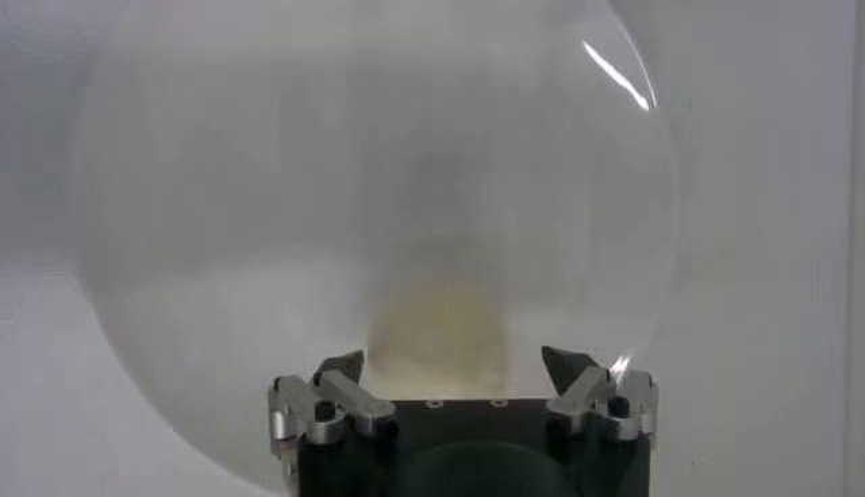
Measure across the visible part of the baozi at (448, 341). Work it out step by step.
Actual size ≈ 8.2 cm
Edges: (369, 341), (506, 341)
Size in pixels = 506 − 369 = 137 px
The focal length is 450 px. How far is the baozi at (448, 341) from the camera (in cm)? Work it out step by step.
Depth = focal length × actual size ÷ size in pixels = 450 × 8.2 ÷ 137 = 26.9 cm
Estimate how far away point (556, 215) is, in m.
0.271
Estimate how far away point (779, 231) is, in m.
0.323
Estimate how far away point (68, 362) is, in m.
0.215
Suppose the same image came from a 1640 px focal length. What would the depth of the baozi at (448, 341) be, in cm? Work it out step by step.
Depth = focal length × actual size ÷ size in pixels = 1640 × 8.2 ÷ 137 = 98.2 cm
